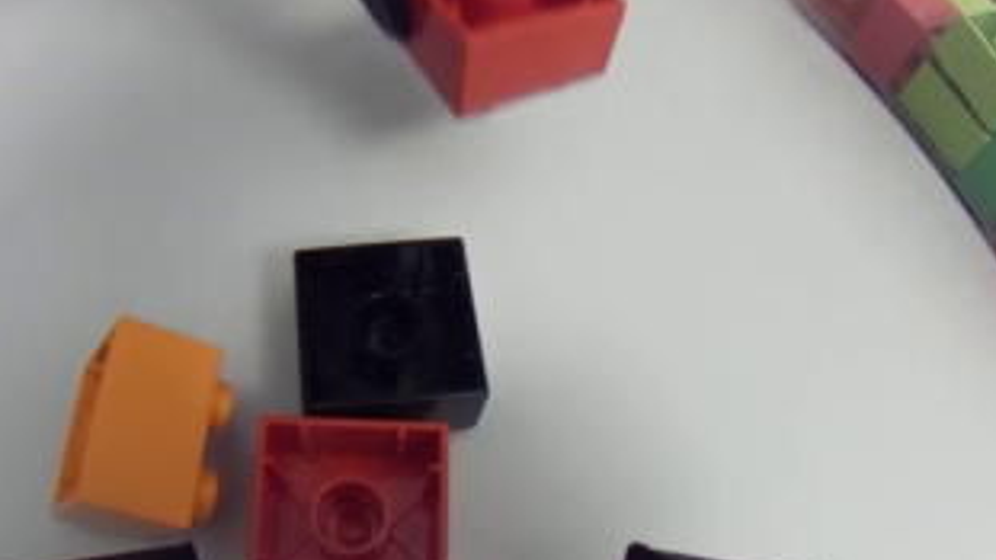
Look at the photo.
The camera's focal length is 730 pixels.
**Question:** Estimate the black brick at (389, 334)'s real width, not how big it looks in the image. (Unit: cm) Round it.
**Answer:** About 3 cm

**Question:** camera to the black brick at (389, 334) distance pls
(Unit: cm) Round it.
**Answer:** About 13 cm

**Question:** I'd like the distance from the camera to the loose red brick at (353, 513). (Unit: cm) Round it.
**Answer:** About 12 cm

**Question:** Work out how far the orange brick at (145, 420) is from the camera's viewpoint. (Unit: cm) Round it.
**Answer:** About 11 cm

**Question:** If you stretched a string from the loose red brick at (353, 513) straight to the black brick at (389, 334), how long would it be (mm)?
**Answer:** About 33 mm

